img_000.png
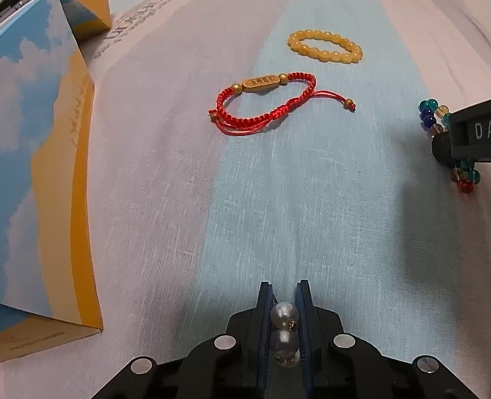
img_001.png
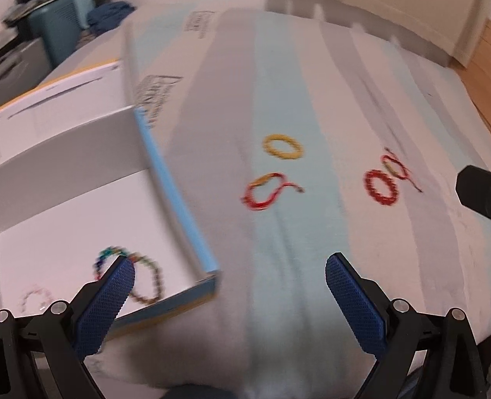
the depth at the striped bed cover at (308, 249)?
31.7 centimeters

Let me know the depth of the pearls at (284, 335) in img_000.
10.0 centimeters

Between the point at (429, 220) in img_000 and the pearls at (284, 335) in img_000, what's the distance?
10.2 centimeters

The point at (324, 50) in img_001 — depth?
73.1 centimeters

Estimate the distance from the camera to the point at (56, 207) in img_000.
11.8 centimeters

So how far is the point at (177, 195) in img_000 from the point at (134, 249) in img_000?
3.8 centimeters

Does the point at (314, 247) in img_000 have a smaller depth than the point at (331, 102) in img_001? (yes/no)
Yes

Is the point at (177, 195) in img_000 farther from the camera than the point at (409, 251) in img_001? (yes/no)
No

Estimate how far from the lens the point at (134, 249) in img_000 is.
13.5 centimeters

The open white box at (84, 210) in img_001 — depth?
30.0 centimeters

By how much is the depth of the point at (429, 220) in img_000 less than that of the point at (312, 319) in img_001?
14.1 centimeters

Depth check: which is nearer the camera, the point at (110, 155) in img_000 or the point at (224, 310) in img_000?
The point at (224, 310) in img_000

